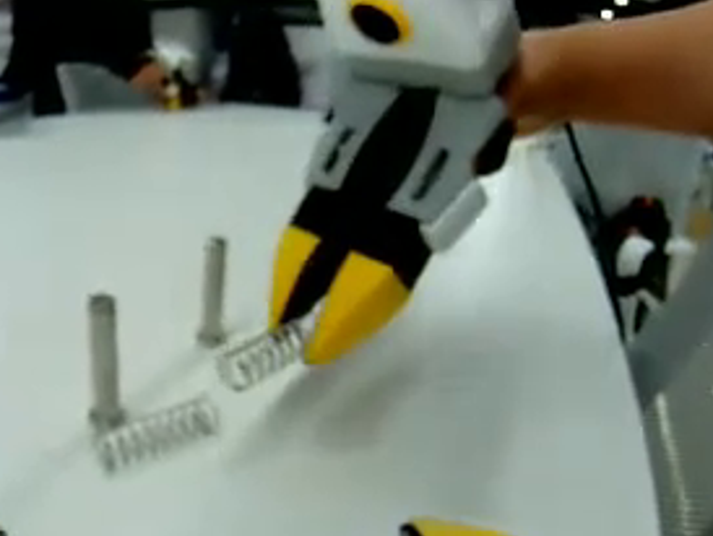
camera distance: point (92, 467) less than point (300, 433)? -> Yes
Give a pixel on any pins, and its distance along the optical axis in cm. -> (102, 362), 19.7 cm
